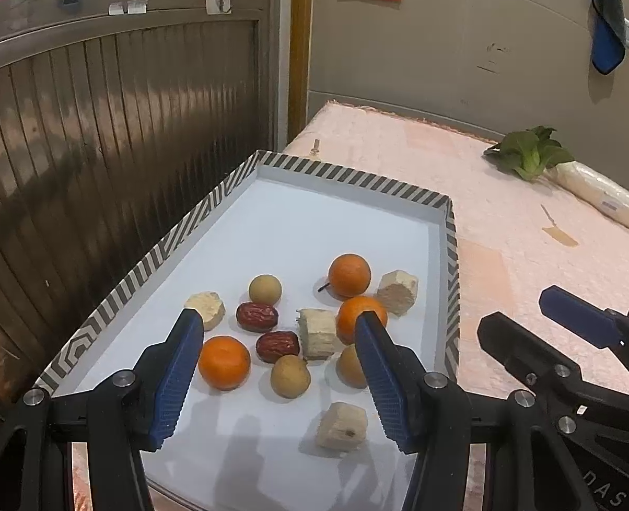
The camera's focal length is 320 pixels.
lens-to-surface at 324,276 distance: 269 millimetres
distant one of the surface at 79,377, the surface at 248,99: the surface at 248,99
straight-line distance the surface at 397,276 to the surface at 79,377: 237 millimetres
the surface at 531,174 camera range: 477 millimetres
